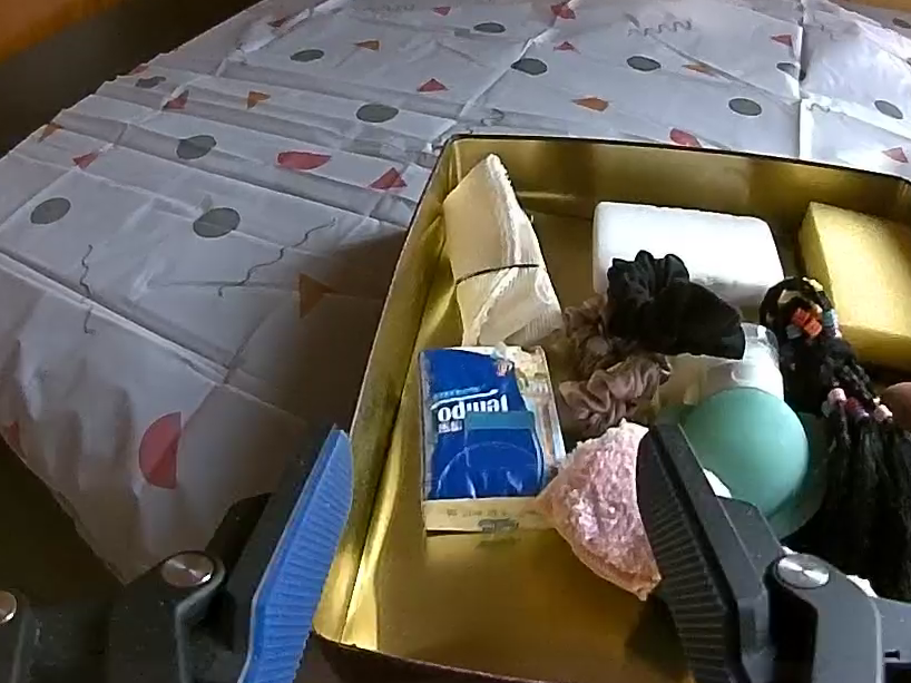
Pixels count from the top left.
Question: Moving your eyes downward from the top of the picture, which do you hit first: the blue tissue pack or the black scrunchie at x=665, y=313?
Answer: The black scrunchie

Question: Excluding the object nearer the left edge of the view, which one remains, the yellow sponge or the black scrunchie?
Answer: The yellow sponge

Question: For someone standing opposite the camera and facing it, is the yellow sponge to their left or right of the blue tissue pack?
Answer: Left

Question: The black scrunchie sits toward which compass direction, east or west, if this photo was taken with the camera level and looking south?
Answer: West

